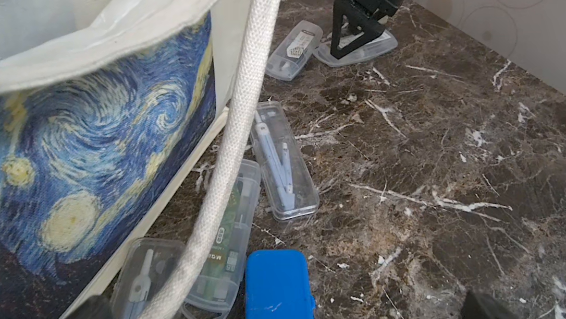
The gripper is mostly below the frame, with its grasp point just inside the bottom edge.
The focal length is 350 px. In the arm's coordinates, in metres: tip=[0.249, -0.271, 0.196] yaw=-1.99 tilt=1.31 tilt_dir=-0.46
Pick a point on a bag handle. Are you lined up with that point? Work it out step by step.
Bag handle: at (239, 140)
Going straight down, the gripper lands: below the picture
Error right in the picture ≈ -0.021 m
Error up in the picture ≈ 0.103 m
Picture right, in the arm's axes = (cos(yaw), sin(yaw)) = (cos(-1.99), sin(-1.99)) = (-0.407, -0.913)
Picture up, in the arm's axes = (-sin(yaw), cos(yaw)) = (0.913, -0.407)
Move = error right × picture right + error up × picture up = -0.021 × (-0.407, -0.913) + 0.103 × (0.913, -0.407) = (0.103, -0.023) m
Target = tip + move = (0.249, -0.271) + (0.103, -0.023) = (0.352, -0.294) m
Distance to move = √(0.103² + (-0.023)²) = 0.106 m
Lined up (within 0.02 m)? 0.106 ≥ 0.02, so no
